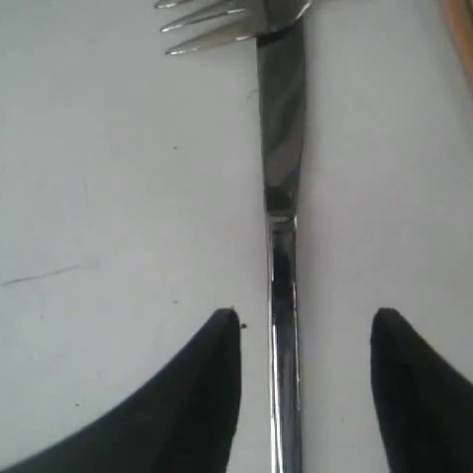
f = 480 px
(1) the move, not forward, that aims the claw at the fork at 269,20?
Solution: left 1.3 centimetres, then up 7.6 centimetres
(2) Left or right of the gripper: the wooden chopstick at 460,17?
Solution: right
(3) Report the distance the fork at 269,20 lies ahead of the fingertips along the gripper's heading.
Solution: roughly 8.6 centimetres
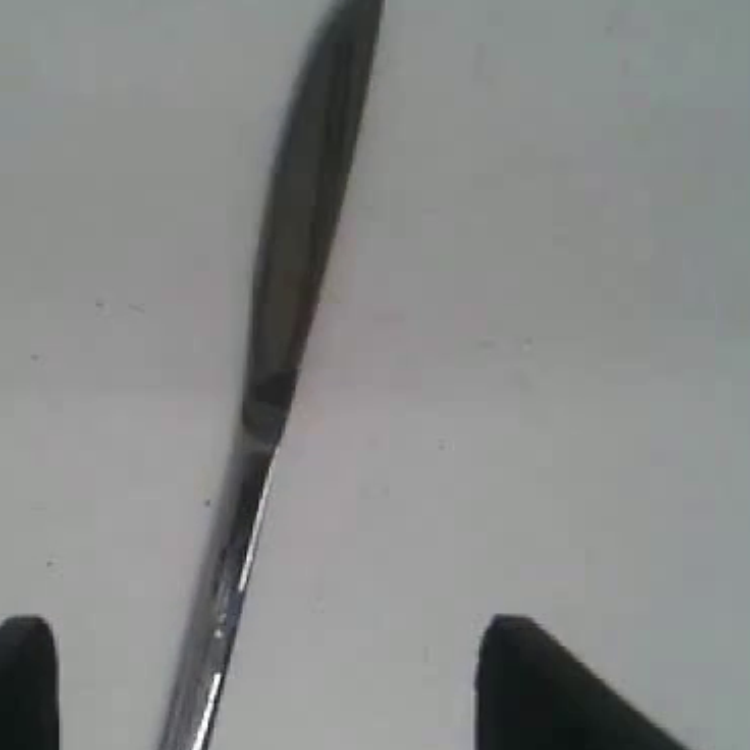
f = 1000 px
(4) the move, not forward, that aims the claw at the knife?
Solution: right 1.1 centimetres, then up 4.4 centimetres
(5) Report the distance the knife lies ahead of the fingertips along the gripper's heading.
Solution: roughly 13.5 centimetres
